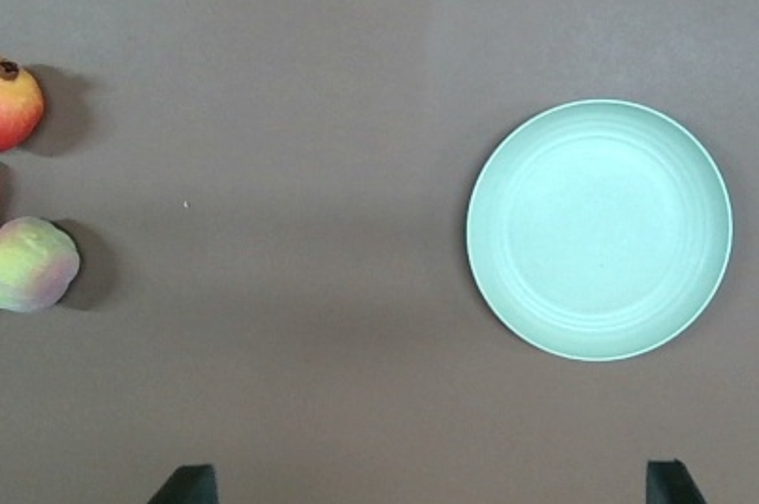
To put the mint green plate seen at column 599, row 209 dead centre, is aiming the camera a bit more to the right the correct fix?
Yes.
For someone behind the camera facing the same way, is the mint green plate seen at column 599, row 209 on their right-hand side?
Yes.
